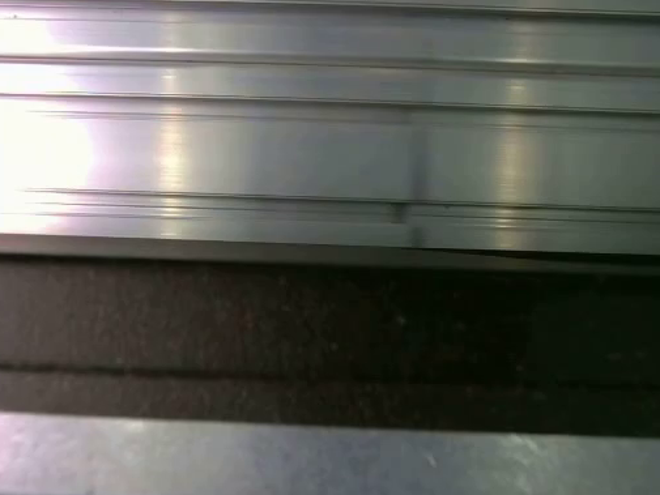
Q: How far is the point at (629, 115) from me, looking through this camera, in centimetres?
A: 21.3 centimetres.
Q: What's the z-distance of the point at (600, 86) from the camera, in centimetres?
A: 21.3 centimetres.
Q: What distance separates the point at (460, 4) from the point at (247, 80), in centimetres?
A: 9.2 centimetres.
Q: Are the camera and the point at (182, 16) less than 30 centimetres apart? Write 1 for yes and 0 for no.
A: 1
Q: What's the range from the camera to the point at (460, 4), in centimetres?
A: 21.2 centimetres.
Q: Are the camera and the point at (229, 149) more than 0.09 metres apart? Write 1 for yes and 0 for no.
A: 1
